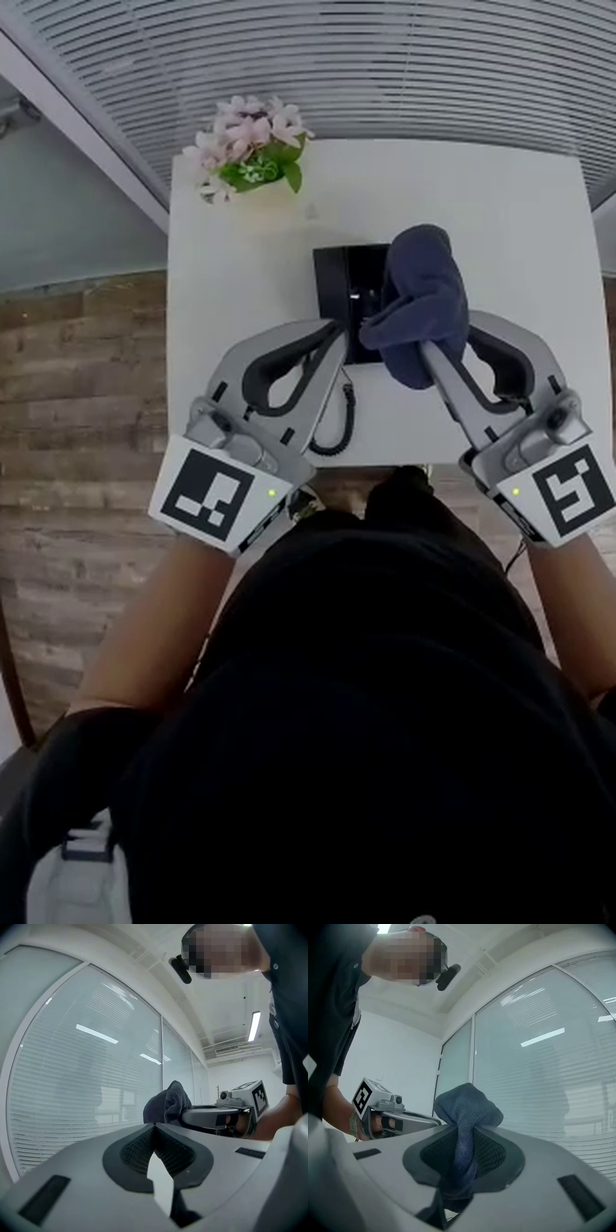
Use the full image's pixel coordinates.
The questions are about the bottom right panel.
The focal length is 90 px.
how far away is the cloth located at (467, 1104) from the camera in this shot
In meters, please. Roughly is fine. around 0.10m
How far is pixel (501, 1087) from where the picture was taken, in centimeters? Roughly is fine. around 56cm
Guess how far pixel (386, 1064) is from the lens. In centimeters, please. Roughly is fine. around 113cm
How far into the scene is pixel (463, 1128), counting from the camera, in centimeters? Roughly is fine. around 9cm
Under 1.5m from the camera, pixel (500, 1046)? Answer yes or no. yes
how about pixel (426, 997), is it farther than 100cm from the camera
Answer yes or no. yes
